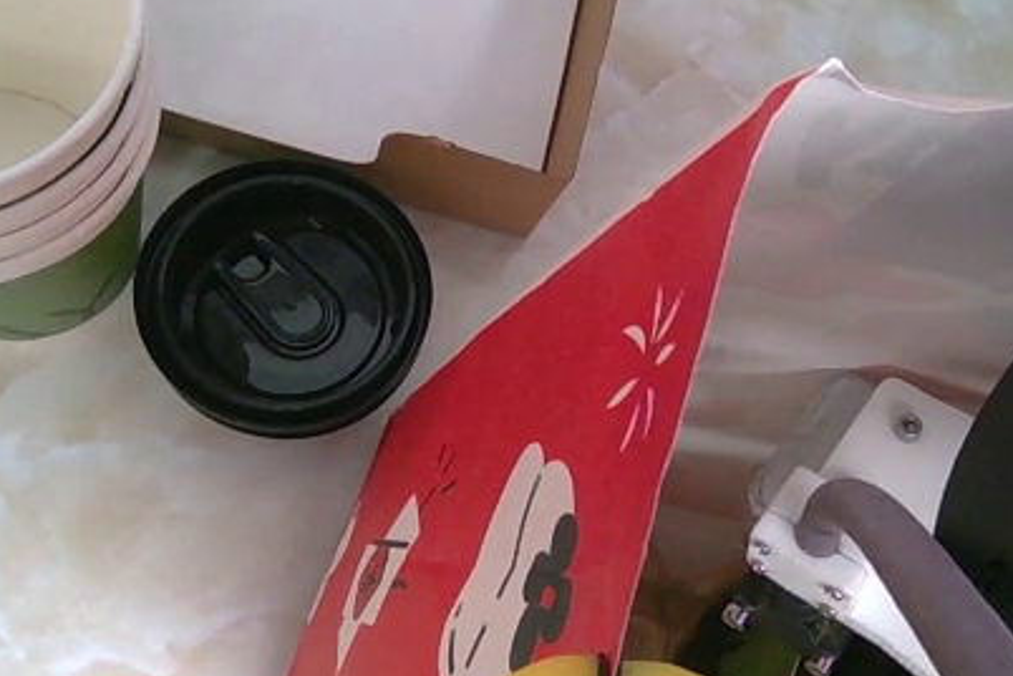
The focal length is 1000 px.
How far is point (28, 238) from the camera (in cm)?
21.3
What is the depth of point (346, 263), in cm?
33.3
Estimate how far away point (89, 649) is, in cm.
30.0
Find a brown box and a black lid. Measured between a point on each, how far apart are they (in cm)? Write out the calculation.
Brown box: at (437, 177), depth ≈ 33.6 cm
Black lid: at (280, 293), depth ≈ 32.5 cm
Gap across the image ≈ 6.4 cm
Depth gap = 33.6 − 32.5 = 1.1 cm
Straight-line distance = √(gap across the image² + depth gap²) = √(6.4² + 1.1²) = 6.5 cm
